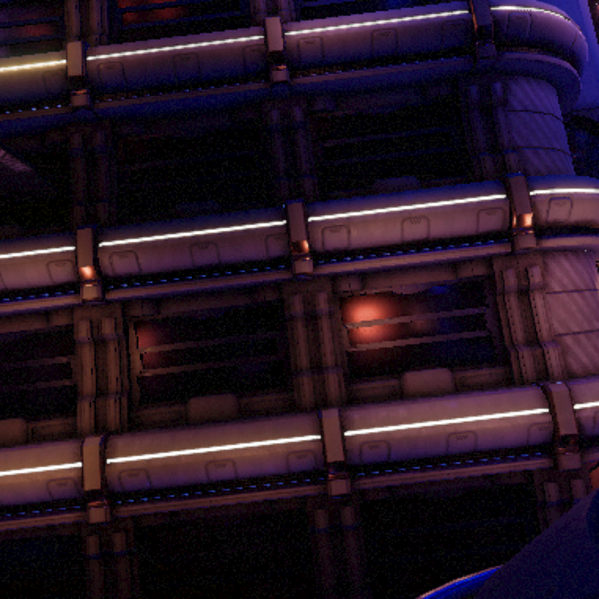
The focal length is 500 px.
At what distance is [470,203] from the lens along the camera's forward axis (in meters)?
11.3

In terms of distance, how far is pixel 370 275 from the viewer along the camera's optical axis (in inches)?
483

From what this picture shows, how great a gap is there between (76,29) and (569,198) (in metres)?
13.1

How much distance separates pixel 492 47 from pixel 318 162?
495 centimetres

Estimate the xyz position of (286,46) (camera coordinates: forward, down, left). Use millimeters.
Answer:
(11773, -6153, 305)

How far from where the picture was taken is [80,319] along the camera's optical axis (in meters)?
11.9

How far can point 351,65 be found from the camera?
12158 millimetres

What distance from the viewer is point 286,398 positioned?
11.9 metres

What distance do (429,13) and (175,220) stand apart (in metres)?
7.93

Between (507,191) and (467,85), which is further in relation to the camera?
(467,85)

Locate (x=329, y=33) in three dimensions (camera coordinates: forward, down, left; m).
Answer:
(11.76, -6.45, -0.72)

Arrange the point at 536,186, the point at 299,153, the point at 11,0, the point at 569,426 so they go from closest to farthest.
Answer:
the point at 569,426 → the point at 536,186 → the point at 299,153 → the point at 11,0

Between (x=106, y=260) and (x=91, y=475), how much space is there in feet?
15.0

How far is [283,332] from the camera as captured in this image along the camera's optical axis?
480 inches

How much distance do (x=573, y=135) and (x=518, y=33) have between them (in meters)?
9.99

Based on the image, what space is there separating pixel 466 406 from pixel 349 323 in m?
3.16

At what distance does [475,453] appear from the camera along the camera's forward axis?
11.1 meters

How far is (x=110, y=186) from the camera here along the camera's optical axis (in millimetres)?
12403

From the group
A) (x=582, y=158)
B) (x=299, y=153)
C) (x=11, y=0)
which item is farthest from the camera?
(x=582, y=158)

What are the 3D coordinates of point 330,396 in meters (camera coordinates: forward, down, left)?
(11.51, 2.15, -0.70)

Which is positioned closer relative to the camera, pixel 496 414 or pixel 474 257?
pixel 496 414

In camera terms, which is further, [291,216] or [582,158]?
[582,158]

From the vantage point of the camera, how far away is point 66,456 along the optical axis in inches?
427
